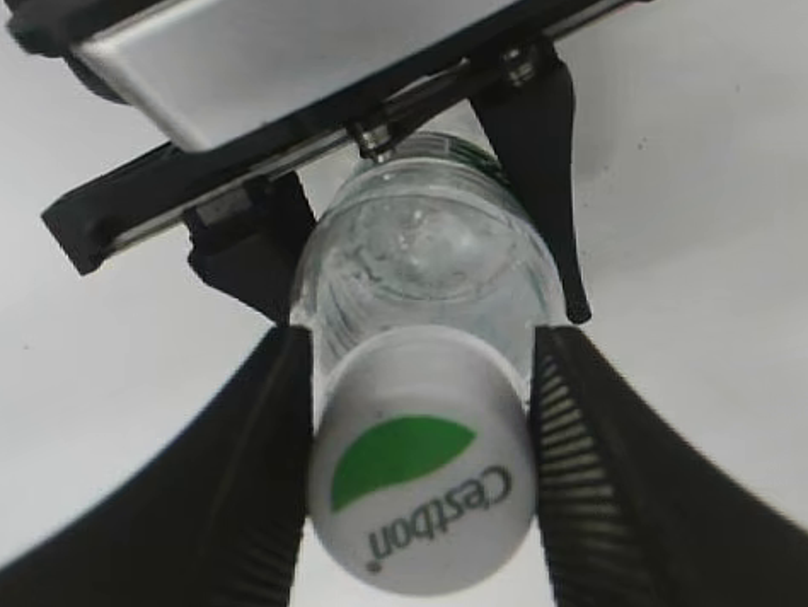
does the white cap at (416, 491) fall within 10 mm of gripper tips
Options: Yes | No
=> No
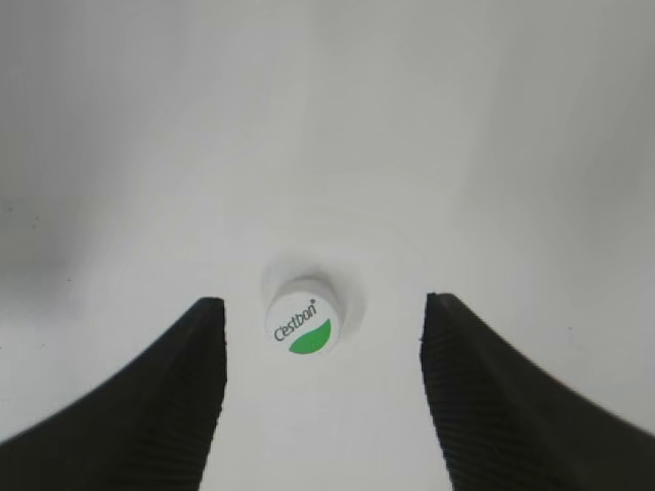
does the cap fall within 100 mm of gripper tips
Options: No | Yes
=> Yes
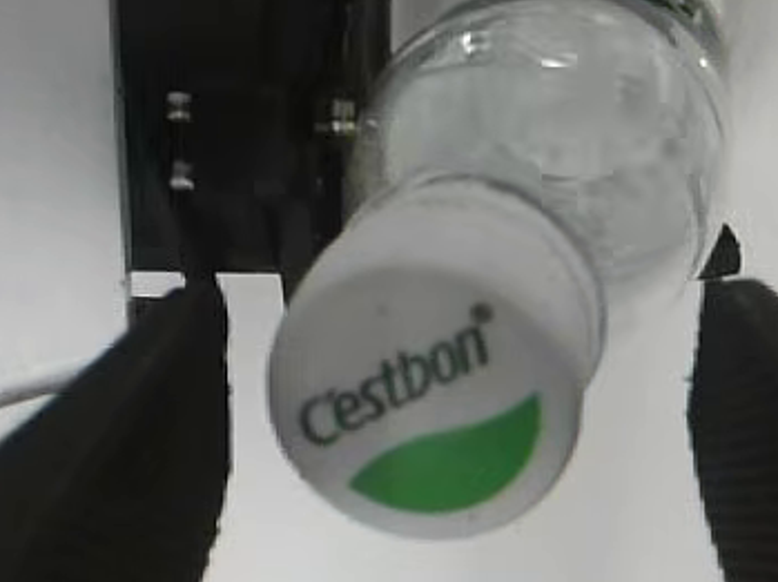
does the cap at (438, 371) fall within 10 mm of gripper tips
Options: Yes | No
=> No
